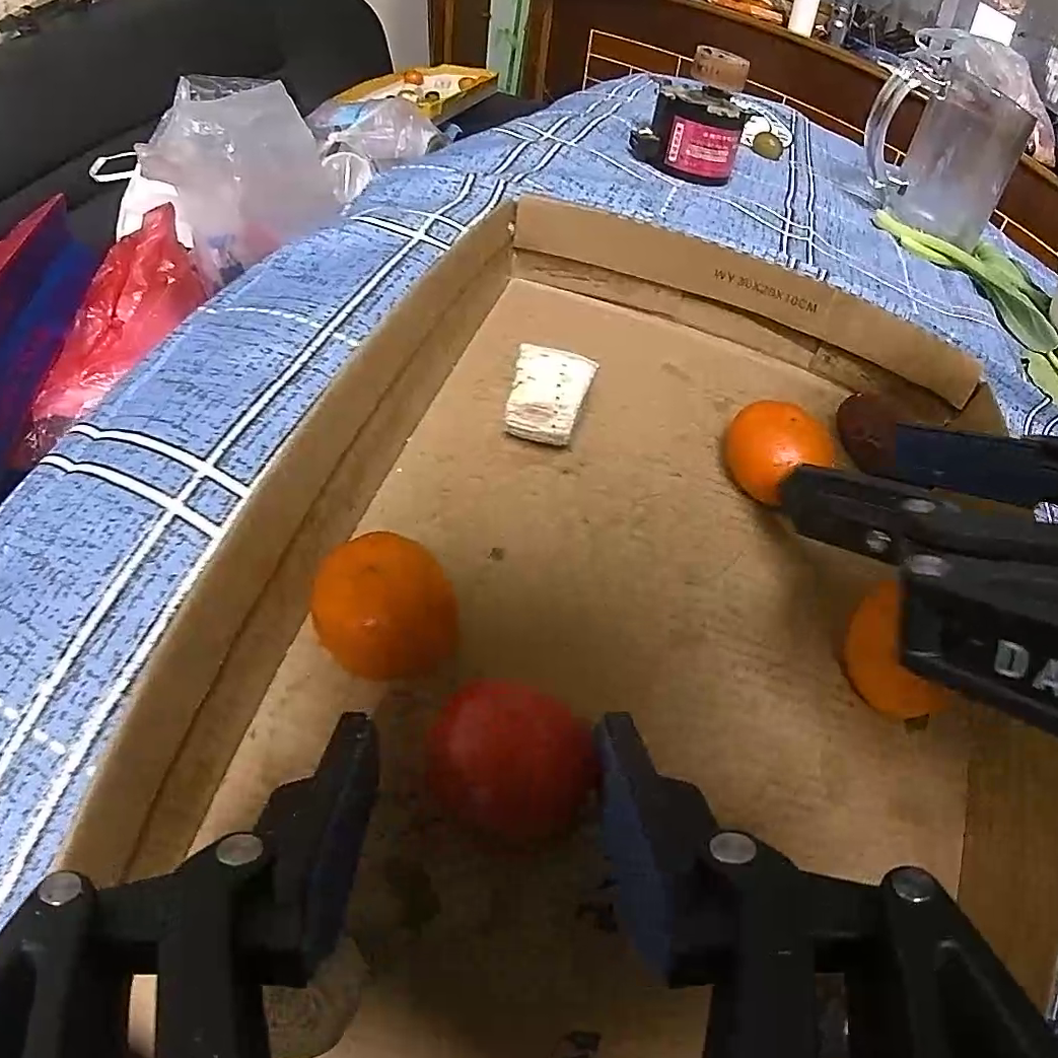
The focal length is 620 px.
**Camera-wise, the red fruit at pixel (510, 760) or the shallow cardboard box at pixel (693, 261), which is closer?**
The red fruit

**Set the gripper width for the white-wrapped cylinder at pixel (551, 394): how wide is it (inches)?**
Approx. 0.8in

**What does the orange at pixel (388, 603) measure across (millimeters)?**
Approx. 32mm

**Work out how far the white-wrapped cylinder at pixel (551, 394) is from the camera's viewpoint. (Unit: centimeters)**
Approx. 16.1cm

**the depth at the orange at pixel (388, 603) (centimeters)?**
Approx. 12.4cm

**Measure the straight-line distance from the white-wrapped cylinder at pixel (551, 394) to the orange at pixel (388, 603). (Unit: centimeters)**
Approx. 7.5cm

